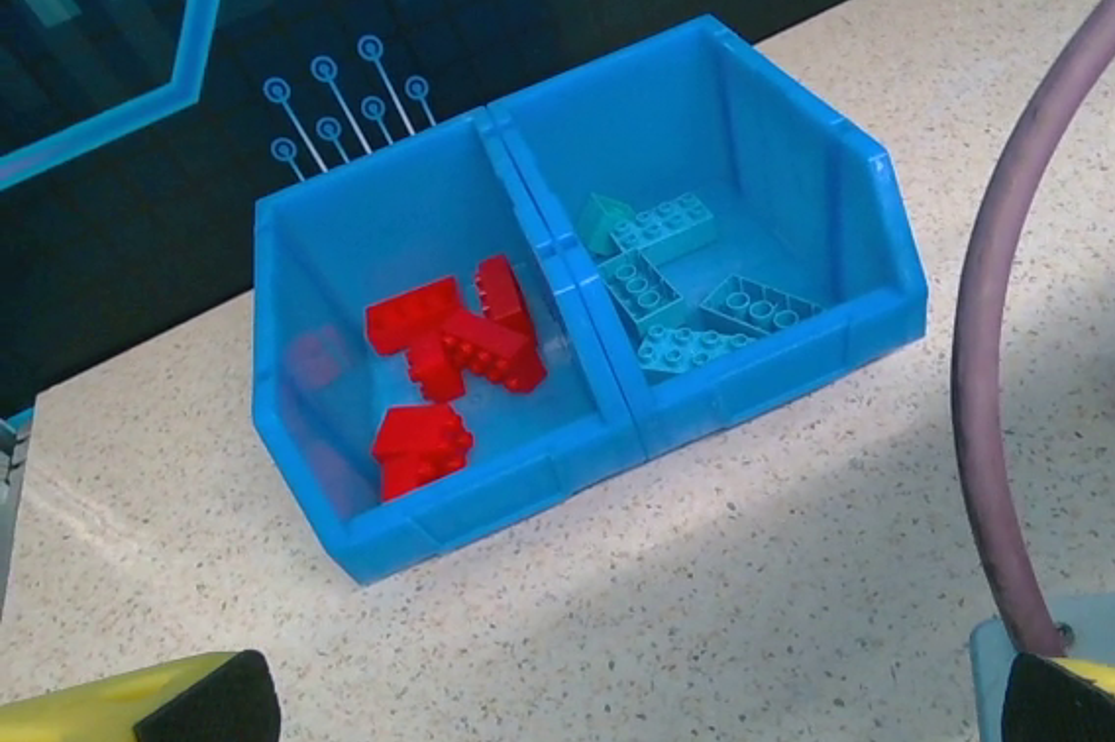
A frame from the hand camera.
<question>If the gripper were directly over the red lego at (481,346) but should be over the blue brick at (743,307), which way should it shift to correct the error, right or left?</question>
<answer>right</answer>
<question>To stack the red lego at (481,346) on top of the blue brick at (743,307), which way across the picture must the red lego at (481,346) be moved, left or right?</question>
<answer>right</answer>
